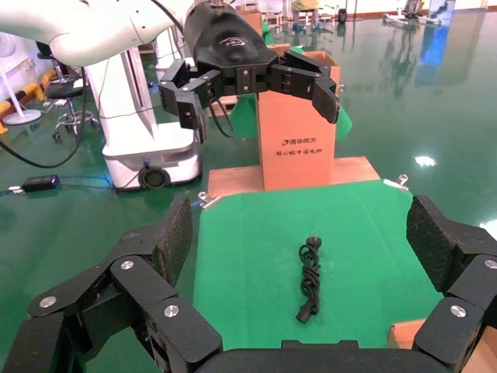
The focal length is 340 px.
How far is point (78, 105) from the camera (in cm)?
329.2
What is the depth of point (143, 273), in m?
0.095
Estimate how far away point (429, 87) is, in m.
2.920
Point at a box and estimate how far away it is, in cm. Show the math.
Pixel: (297, 134)
Opposite edges: (259, 141), (335, 141)
Size in pixels = 335 − 259 = 76 px
Real size ≈ 35.3 cm
Distance = focal length × real size ÷ size in pixels = 340 × 35.3 ÷ 76 = 157.9 cm
